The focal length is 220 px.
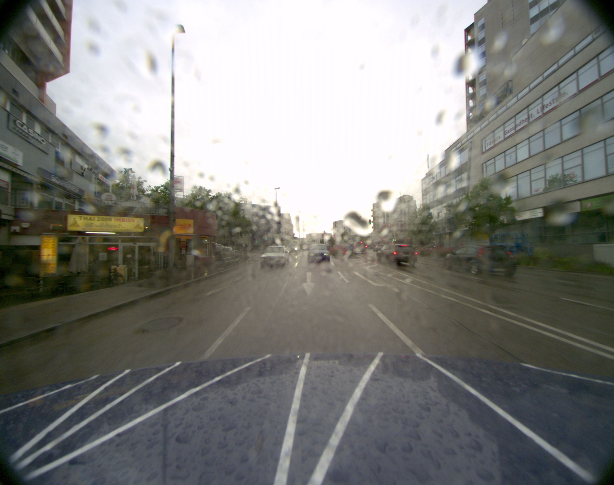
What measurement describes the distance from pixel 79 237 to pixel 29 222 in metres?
1.85

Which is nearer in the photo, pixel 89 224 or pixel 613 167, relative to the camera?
pixel 89 224

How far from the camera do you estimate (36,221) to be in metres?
10.2

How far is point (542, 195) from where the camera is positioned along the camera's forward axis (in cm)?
2218

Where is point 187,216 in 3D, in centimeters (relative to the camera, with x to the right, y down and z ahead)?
(-780, -181, 1389)

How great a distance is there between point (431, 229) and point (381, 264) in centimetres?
3121

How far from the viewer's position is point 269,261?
1415 centimetres

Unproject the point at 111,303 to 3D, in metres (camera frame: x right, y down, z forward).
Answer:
(-5.50, 1.64, 6.03)

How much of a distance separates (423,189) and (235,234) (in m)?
49.5

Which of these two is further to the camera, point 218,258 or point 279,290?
point 218,258

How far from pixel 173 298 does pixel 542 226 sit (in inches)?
1638

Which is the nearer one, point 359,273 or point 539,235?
point 359,273

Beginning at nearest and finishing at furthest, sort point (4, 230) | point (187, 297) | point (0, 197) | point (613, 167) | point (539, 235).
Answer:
point (187, 297) → point (4, 230) → point (0, 197) → point (613, 167) → point (539, 235)

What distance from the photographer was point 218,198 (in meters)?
50.6

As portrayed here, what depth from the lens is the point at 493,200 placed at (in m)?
23.1

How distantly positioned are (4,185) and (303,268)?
677 inches

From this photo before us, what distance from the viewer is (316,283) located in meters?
8.88

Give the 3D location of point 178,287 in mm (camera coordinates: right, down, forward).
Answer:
(-4842, 1597, 8023)

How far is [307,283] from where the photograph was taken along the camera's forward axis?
8.91 metres

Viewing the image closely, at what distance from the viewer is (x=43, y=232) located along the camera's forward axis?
34.0ft

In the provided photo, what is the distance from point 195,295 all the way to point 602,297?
19.8 metres

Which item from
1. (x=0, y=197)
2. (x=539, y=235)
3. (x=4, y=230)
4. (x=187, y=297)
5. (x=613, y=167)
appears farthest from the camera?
(x=539, y=235)

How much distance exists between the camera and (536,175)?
23.1 metres
